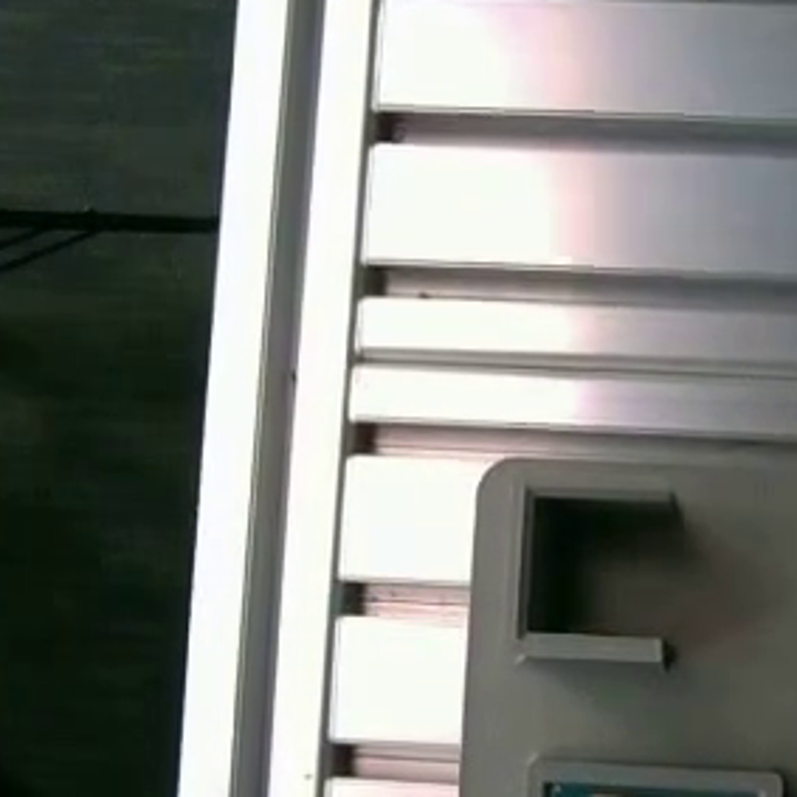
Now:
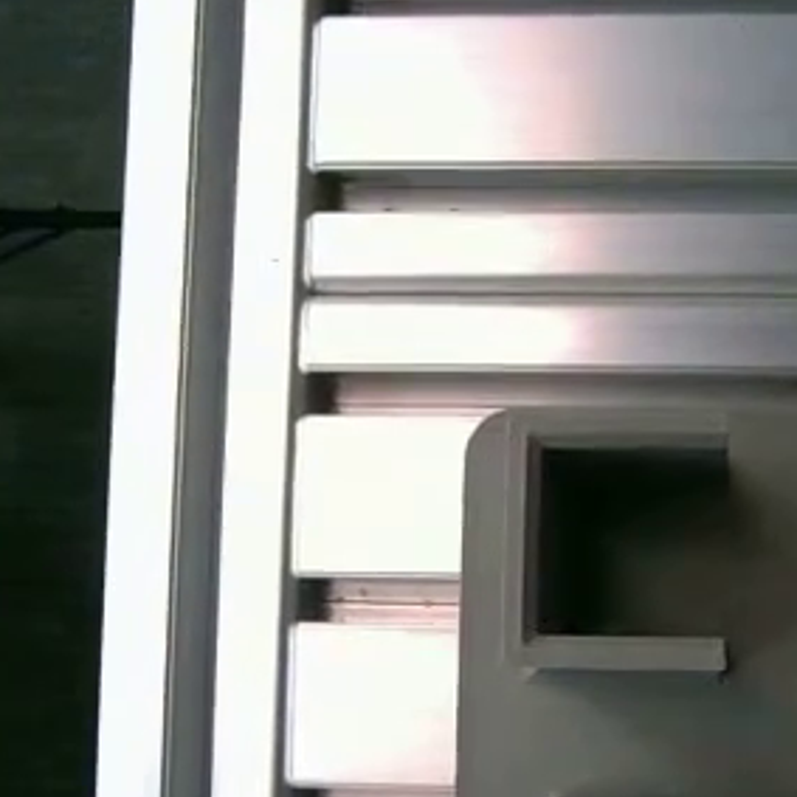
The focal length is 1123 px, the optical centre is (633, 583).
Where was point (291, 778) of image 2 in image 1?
[333, 736]
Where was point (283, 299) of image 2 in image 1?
[338, 365]
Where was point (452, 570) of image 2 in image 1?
[463, 579]
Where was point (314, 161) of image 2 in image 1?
[365, 257]
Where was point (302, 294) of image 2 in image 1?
[353, 361]
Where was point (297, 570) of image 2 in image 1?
[342, 575]
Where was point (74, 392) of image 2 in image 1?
[97, 384]
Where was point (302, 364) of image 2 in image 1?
[351, 415]
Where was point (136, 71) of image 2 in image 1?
[227, 180]
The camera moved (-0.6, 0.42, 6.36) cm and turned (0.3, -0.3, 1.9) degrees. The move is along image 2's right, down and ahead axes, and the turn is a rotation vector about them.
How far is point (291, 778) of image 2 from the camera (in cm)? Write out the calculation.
Same point in image 1: (333, 736)
Lens distortion: small
With the camera's turn undone = (333, 736) rotated by (-0.3, 0.3, -1.9) degrees = (344, 752)
Disparity in x = 344 - 291 = 53 px
Pixels from centre = 344 - 633 = -289 px
Depth = (focal length * move right - pixels from centre * move ahead) / disparity = (1123 * (-0.6) - (-289) * 6.36) / 53 = (-673.8 - (-1838.04)) / 53 = 1164.24 / 53 = 22.0 cm
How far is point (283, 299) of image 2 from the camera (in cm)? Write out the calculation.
Same point in image 1: (338, 365)
Lens distortion: small
With the camera's turn undone = (338, 365) rotated by (-0.3, 0.3, -1.9) degrees = (338, 381)
Disparity in y = 381 - 299 = 82 px
Pixels from centre = 381 - 583 = -202 px
Depth = (focal length * move down - pixels from centre * move ahead) / disparity = (1123 * 0.42 - (-202) * 6.36) / 82 = (471.66 - (-1284.72)) / 82 = 1756.38 / 82 = 21.4 cm
